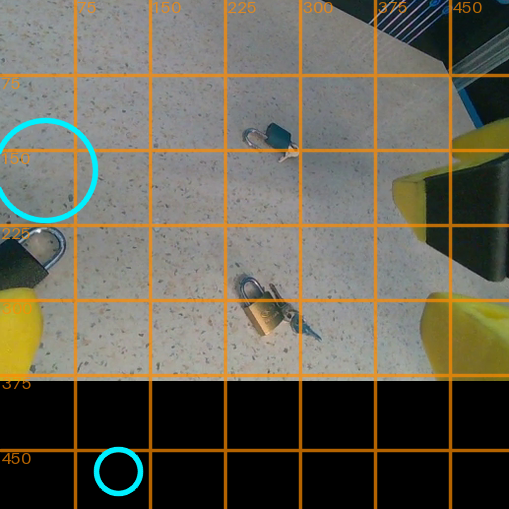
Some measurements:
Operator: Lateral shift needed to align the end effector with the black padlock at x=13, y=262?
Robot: 0.124 m left
